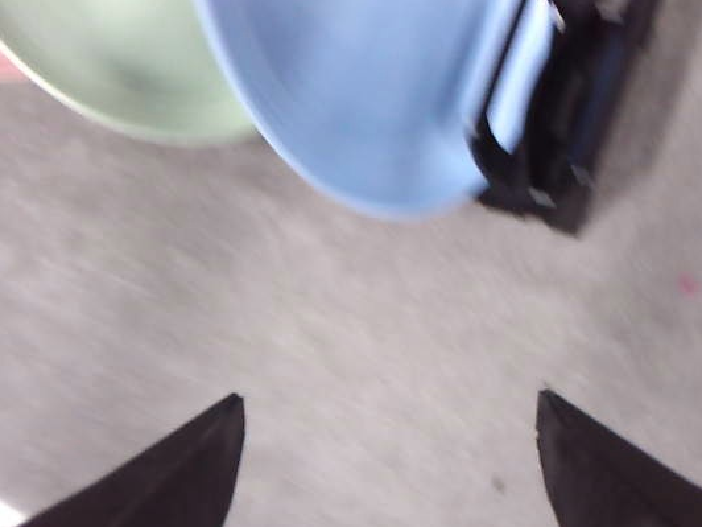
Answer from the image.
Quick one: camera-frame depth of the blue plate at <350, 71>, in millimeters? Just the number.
286
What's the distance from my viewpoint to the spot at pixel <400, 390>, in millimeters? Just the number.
313
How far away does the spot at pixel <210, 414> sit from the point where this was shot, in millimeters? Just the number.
112
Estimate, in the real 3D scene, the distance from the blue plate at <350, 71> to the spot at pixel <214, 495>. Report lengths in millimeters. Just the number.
224
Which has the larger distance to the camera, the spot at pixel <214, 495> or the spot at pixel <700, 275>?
spot at pixel <700, 275>
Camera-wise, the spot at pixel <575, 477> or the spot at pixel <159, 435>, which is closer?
spot at pixel <575, 477>
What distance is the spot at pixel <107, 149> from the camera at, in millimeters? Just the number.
393
